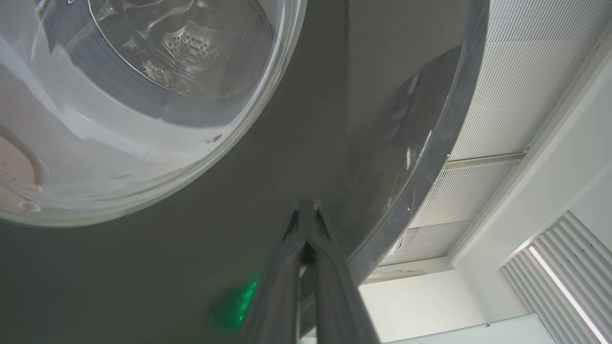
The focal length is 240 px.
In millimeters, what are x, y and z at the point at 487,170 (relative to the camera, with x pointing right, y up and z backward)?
(1468, -34, -1858)

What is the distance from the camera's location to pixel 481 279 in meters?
2.23

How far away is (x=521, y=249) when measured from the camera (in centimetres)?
185.5

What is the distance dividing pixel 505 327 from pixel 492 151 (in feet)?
3.85

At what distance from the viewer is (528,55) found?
1258mm

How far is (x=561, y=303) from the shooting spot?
159.3 cm

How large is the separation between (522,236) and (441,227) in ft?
2.13

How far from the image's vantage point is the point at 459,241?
2473 millimetres

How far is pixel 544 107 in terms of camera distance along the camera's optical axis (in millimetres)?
1499

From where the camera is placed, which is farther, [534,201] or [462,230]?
[462,230]

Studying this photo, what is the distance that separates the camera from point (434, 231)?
237.3 cm

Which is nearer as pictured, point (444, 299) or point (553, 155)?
point (553, 155)

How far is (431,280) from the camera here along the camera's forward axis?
2.40 meters

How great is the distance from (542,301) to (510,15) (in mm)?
2109

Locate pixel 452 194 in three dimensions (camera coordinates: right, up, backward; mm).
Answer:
(1271, -243, -2019)

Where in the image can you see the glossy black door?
(229, 200)

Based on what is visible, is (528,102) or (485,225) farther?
(485,225)

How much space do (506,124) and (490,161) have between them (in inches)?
13.41
